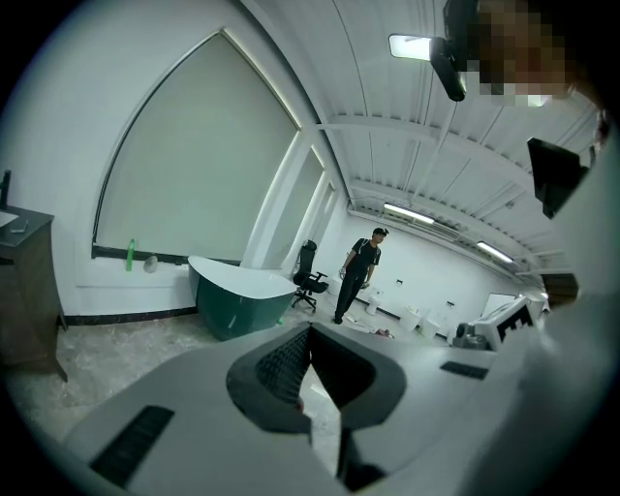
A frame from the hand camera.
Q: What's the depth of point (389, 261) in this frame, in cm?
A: about 413.0 cm
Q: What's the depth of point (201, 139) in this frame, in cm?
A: about 91.2 cm
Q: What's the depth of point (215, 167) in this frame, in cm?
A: about 113.6 cm
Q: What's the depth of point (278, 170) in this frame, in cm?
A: about 182.5 cm
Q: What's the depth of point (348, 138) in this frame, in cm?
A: about 204.0 cm
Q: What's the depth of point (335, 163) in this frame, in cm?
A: about 277.2 cm
